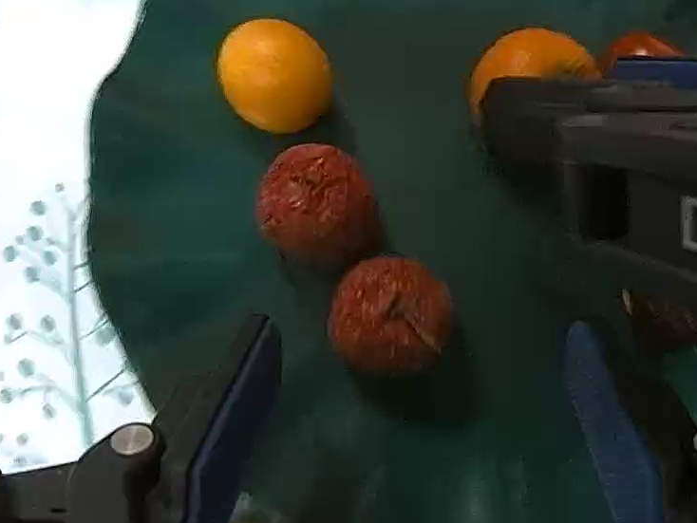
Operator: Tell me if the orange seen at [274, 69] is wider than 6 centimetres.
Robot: No.
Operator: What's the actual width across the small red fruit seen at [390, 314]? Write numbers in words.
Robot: Three centimetres.
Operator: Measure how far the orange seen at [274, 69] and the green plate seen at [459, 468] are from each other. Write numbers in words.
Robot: Twelve centimetres.
